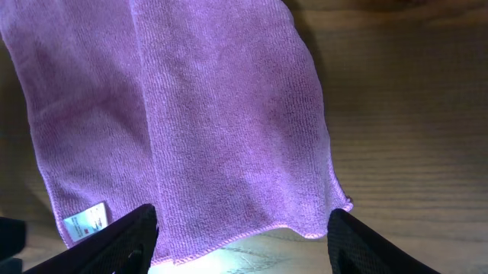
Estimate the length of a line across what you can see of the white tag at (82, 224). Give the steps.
Physical size ≈ 3.1 cm
Endpoints: (68, 231), (105, 214)
Size in the image = √((105 - 68)² + (231 - 214)²) = 41 px
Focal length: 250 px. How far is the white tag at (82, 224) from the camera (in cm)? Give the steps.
Distance from the camera = focal length × physical size / size in the image = 250 × 3.1 / 41 = 18.9 cm
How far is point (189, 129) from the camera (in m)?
0.178
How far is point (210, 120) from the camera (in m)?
0.183
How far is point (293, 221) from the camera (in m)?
0.173
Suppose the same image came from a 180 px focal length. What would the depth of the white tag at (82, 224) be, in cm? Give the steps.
Distance from the camera = focal length × physical size / size in the image = 180 × 3.1 / 41 = 13.6 cm
